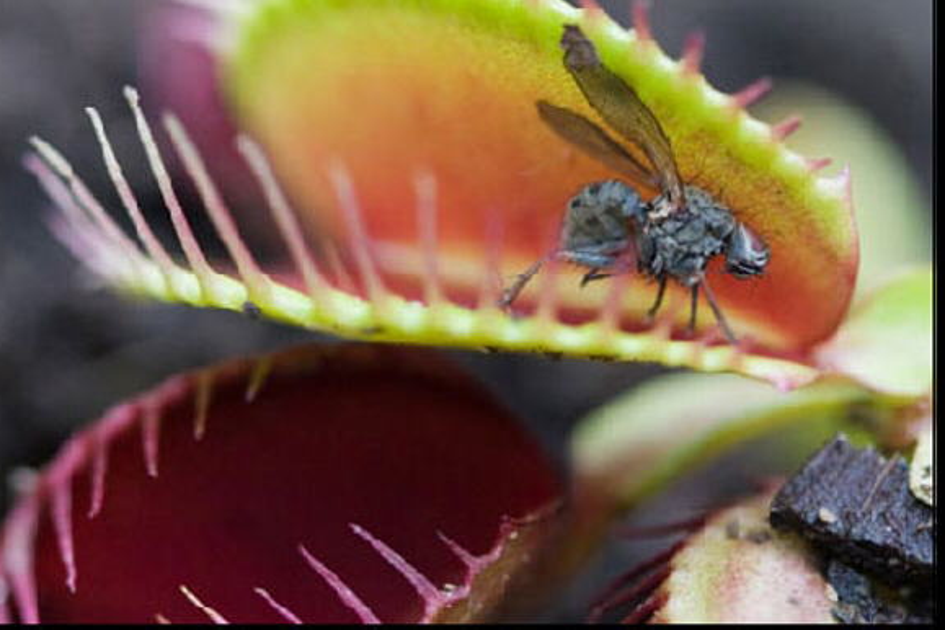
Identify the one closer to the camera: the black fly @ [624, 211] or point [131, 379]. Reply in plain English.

Closer: the black fly @ [624, 211]

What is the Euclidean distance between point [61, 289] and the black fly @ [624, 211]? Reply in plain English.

It comes to 3.6 cm.

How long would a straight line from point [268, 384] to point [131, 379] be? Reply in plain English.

approx 2.4 cm

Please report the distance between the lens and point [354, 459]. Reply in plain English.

Maybe 7.9 cm.

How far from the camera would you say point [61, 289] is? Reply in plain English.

It's about 10.2 cm away.

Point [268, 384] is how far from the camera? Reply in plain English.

7.9 cm, roughly.

